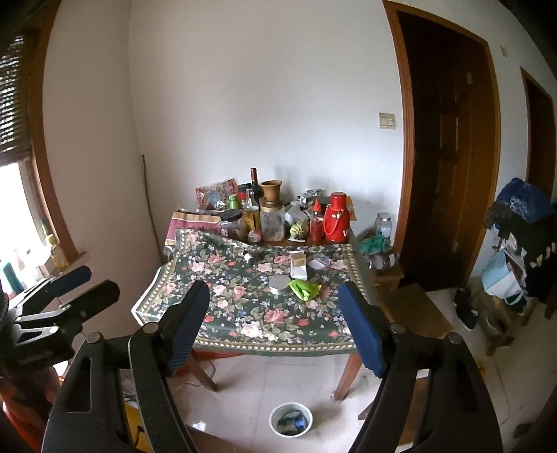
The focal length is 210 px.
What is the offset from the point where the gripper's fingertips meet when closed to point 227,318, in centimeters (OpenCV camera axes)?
(-12.2, 20.3, 41.5)

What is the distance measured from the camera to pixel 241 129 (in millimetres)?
998

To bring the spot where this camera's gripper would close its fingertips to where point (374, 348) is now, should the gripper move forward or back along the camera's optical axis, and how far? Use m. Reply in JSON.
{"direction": "back", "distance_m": 0.063}

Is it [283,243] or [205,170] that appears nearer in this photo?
[283,243]

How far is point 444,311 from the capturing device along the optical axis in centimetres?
111.8

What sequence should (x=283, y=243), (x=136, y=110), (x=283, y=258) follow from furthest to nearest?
(x=136, y=110), (x=283, y=243), (x=283, y=258)

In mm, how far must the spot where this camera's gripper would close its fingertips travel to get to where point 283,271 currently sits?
591

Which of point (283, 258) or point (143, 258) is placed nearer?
point (283, 258)

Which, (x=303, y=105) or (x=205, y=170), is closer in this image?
(x=303, y=105)

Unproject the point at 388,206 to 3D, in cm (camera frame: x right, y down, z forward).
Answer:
(65.9, -13.5, 108.3)

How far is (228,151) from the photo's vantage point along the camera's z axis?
1.060m

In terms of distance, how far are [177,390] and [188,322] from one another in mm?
1312

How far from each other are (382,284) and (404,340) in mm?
1164

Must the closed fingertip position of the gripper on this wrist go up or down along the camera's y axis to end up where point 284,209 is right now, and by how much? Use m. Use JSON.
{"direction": "up", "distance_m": 0.131}

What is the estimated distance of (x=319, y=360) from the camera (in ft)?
3.463

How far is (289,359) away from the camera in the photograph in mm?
1090

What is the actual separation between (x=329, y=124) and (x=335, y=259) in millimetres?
653

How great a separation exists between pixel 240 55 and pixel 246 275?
40.86 inches

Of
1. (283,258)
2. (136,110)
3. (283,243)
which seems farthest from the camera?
(136,110)

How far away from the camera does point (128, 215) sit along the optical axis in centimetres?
103.6

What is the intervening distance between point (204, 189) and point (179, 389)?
1192 mm

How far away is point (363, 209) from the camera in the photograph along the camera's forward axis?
1.115m

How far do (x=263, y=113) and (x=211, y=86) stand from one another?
12.68 inches

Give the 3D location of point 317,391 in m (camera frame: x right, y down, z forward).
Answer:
(0.239, 0.849, 0.878)

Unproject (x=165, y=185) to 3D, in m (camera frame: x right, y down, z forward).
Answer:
(-0.658, -0.275, 1.185)

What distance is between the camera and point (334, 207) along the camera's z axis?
77.6 cm

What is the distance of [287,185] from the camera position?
111.3 centimetres
